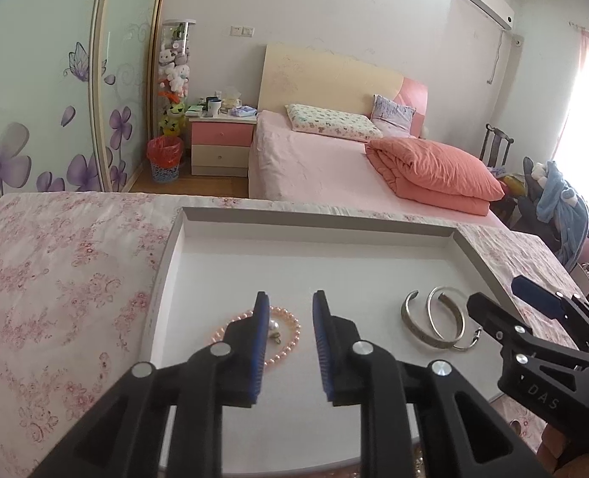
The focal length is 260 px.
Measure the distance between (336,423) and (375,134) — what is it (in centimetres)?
179.9

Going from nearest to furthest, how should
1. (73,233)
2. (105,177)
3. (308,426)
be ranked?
(308,426)
(73,233)
(105,177)

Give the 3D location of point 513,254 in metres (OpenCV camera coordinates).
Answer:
(0.397, 0.028, 0.349)

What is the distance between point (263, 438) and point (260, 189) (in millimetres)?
1089

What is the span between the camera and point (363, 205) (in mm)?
997

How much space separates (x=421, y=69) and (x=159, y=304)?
101.68 inches

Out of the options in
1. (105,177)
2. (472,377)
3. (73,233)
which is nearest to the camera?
(472,377)

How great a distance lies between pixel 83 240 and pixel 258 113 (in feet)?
5.967

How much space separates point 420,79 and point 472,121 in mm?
885

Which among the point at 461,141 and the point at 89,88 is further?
the point at 461,141

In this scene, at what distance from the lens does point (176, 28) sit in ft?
3.980

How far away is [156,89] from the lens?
149.8cm

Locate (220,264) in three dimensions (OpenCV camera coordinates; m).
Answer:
(-0.064, 0.022, 0.218)

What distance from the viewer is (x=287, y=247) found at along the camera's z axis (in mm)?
246

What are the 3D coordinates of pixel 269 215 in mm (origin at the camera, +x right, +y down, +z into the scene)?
(-23, -22, 240)

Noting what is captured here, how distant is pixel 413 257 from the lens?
0.274 metres

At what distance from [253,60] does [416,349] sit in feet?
6.802

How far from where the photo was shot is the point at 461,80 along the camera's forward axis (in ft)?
6.078

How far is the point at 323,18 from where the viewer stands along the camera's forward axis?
1457mm

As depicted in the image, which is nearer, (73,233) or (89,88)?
(73,233)

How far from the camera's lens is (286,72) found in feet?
5.459

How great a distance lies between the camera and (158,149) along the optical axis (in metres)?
1.494

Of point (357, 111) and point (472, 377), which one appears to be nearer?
point (472, 377)
